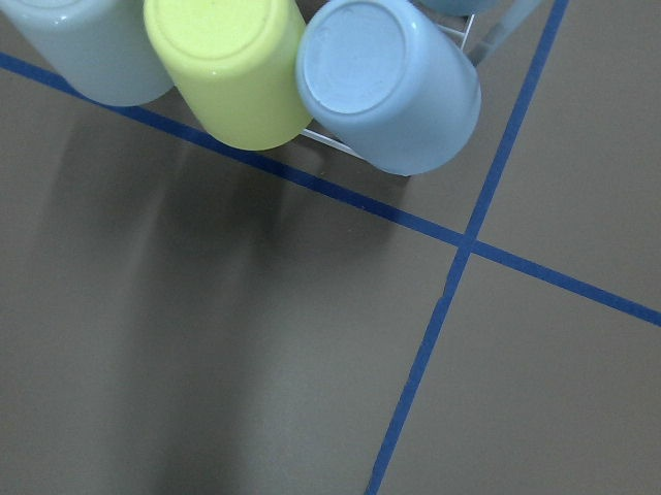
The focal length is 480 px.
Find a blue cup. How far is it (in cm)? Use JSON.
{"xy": [384, 79], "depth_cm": 18.1}
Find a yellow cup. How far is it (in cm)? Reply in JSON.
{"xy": [225, 52], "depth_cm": 17.9}
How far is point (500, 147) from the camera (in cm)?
35.2
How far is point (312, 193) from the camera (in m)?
0.34
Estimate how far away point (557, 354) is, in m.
0.36
